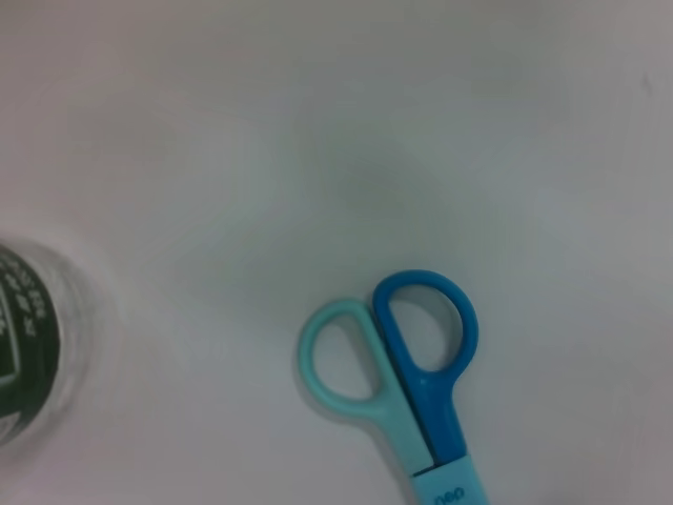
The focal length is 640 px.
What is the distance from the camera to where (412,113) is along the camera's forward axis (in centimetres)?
19.5

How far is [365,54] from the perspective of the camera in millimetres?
196

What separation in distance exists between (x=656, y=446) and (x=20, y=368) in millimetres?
172

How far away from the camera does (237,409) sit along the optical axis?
19.3 cm

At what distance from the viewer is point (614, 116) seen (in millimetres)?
191

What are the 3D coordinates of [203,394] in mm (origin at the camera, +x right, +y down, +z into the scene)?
(-38, 42, 194)

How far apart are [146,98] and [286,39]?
47 millimetres

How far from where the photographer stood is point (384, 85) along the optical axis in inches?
7.69

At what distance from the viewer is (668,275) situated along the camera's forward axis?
189 mm

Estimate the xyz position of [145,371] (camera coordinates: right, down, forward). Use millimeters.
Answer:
(-56, 35, 195)

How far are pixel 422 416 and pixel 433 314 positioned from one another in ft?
0.098

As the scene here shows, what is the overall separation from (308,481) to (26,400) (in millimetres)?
82

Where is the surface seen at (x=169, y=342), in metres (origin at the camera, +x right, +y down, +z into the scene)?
(-0.048, 0.026, 0.195)

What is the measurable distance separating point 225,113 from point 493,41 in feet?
0.275

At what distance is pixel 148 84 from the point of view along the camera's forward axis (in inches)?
7.84

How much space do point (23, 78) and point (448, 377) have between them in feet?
0.522

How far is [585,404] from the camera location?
0.188m

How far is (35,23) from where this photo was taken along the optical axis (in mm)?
202
